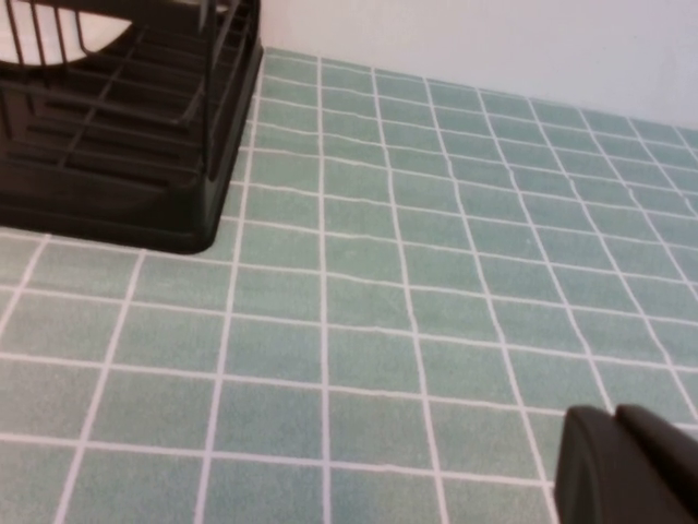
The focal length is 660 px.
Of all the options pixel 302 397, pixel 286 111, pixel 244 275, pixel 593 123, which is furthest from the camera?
pixel 593 123

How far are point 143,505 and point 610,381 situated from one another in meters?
0.241

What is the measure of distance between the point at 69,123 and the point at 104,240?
0.091 meters

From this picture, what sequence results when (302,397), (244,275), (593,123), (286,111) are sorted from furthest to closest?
(593,123)
(286,111)
(244,275)
(302,397)

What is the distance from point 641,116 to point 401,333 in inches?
15.69

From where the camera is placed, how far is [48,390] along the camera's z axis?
10.94 inches

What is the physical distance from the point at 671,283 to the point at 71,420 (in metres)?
0.364

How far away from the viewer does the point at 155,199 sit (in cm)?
34.2

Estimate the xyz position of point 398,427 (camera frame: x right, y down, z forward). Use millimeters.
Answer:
(26, 72, 301)

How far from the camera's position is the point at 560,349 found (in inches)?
14.22

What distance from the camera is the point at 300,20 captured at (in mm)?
544

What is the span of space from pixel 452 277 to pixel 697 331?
0.499 ft

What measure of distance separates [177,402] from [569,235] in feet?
0.941

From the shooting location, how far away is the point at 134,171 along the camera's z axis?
1.146 feet

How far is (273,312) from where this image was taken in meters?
0.336

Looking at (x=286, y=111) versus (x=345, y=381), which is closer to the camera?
(x=345, y=381)

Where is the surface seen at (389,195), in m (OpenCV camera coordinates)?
(0.033, -0.049, 0.435)

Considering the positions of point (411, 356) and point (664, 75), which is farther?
point (664, 75)

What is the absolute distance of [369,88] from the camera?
54.0 centimetres

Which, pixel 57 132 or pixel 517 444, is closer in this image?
pixel 517 444

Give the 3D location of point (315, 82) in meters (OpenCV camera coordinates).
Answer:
(-0.020, -0.150, 0.528)

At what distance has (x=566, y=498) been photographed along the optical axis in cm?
10.9

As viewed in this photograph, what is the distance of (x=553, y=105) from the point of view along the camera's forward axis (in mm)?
589
